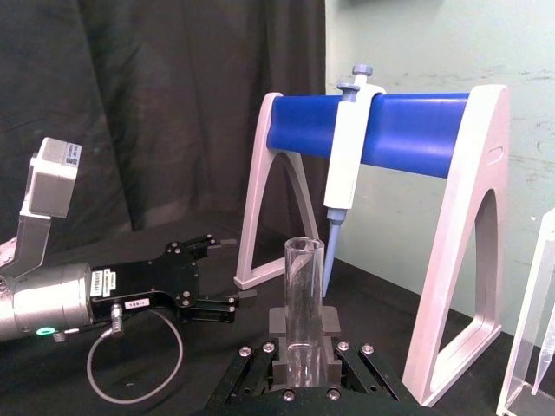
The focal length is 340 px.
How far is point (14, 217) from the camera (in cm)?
59.8
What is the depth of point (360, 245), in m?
0.95
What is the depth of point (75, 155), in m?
0.23
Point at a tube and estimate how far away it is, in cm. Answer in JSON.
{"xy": [297, 335], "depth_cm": 14.2}
